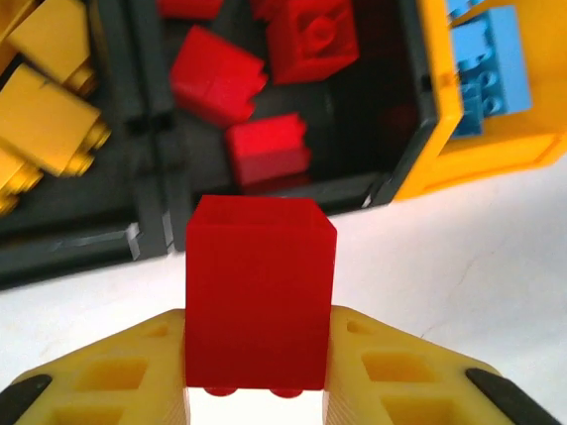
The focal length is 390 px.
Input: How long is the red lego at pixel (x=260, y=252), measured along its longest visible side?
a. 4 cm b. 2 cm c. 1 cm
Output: a.
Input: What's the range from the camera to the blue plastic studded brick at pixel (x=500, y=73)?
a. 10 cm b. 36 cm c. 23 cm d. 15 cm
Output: c.
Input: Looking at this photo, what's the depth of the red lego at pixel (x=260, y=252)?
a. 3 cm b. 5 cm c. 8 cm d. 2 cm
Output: c.
